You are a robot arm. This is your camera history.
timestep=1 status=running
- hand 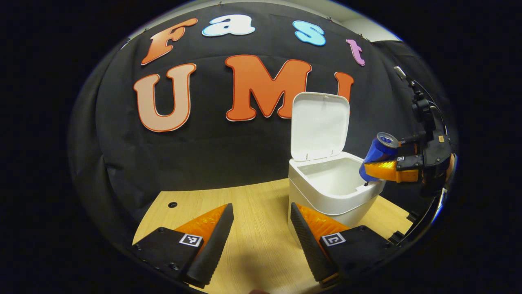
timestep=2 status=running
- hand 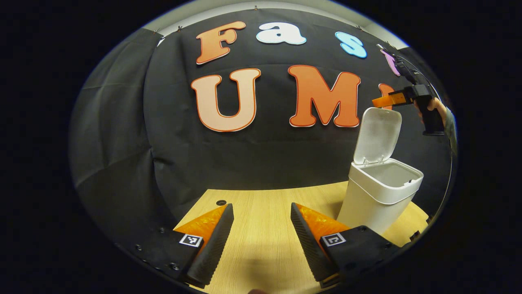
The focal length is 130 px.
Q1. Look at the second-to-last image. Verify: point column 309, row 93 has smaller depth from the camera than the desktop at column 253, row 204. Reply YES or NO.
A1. YES

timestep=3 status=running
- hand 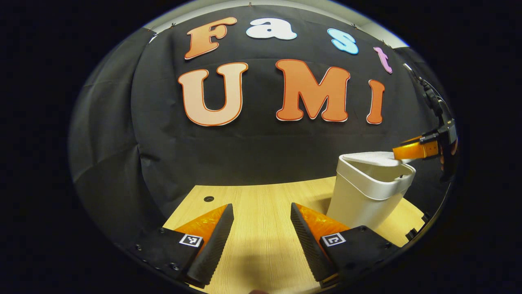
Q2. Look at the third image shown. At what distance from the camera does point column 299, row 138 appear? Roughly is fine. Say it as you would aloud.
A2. sixty-one centimetres

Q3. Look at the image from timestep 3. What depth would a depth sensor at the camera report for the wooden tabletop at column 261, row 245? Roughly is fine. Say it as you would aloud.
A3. thirty centimetres

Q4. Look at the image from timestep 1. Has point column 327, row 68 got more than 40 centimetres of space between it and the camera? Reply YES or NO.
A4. YES

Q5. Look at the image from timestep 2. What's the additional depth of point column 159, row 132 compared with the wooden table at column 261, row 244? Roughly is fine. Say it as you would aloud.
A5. eighteen centimetres

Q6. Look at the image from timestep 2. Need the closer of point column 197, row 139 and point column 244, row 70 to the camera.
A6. point column 244, row 70

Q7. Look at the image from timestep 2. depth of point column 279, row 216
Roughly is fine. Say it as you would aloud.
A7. forty-seven centimetres

